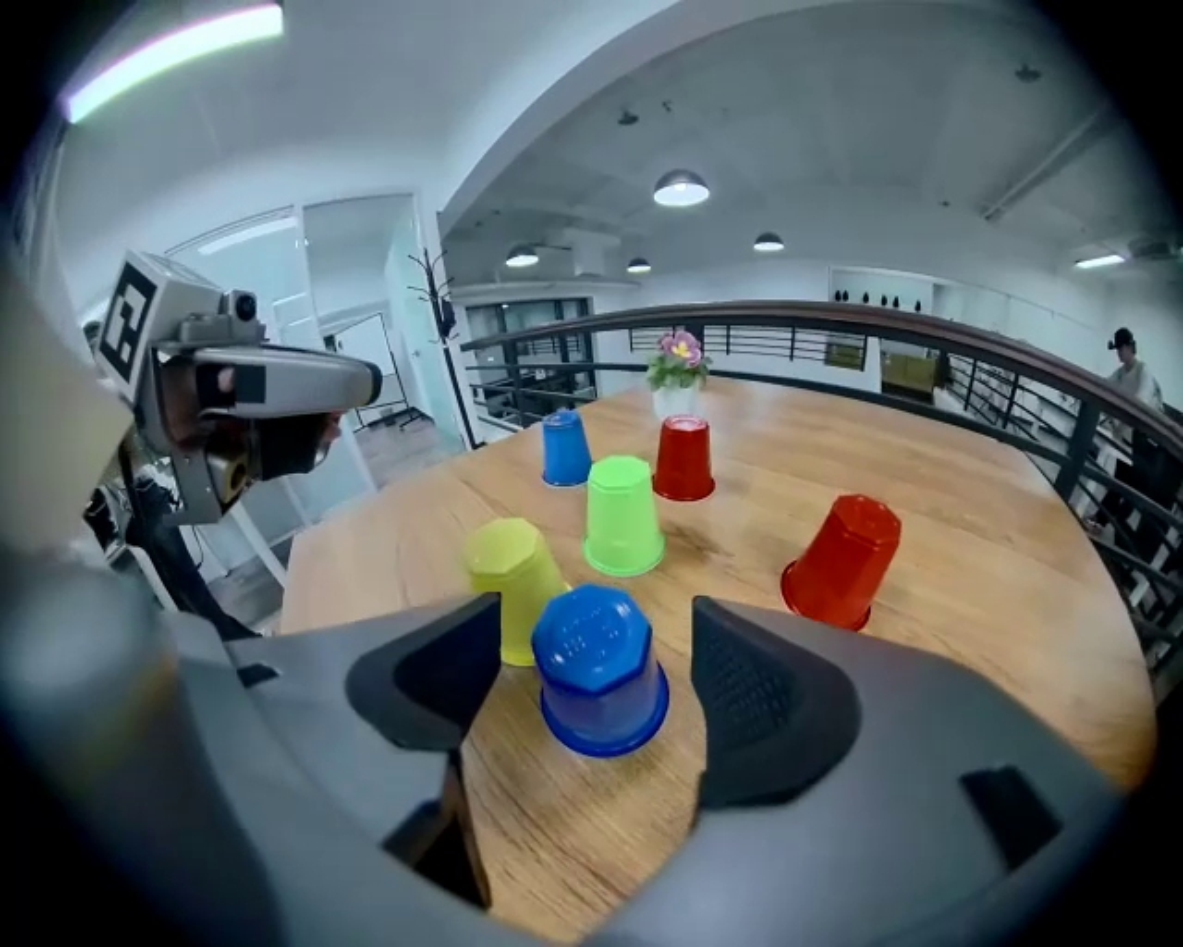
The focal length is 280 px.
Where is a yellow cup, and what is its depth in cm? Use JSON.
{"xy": [514, 581], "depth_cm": 13.7}
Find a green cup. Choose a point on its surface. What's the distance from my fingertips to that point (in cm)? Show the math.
Where the fingertips would meet: pixel (575, 600), depth: about 10.7 cm
Green cup: pixel (621, 516), depth: about 20.0 cm
Ahead = object depth - fingertip depth = 20.0 - 10.7 = 9.3 cm
Right of the fingertips: about 2.8 cm
Down from the fingertips: about -1.8 cm
Distance = sqrt(ahead^2 + right^2 + down^2) = sqrt(9.3^2 + 2.8^2 + (-1.8)^2) = 9.9 cm
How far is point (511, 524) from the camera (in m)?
0.16
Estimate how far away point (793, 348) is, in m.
4.39
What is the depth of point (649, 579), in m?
0.21
